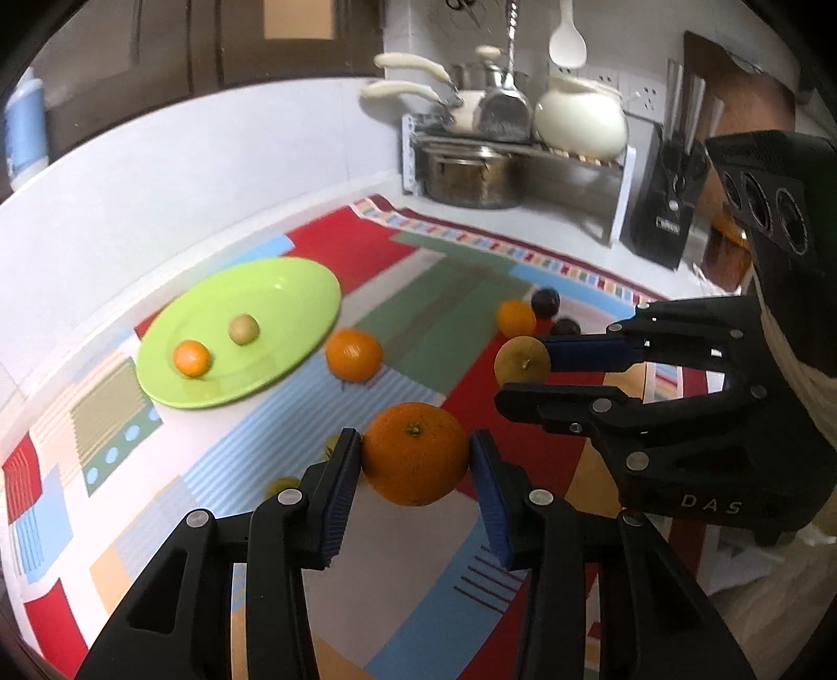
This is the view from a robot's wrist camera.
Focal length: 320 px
To make 'the large orange seen at (414,452) is ___ the camera than the smaller orange seen at (353,352)' false, which would you put in the blank, farther from or closer to? Farther from.
Pulled directly away from the camera, would the smaller orange seen at (353,352) lead the way ahead of the large orange seen at (414,452)? Yes.
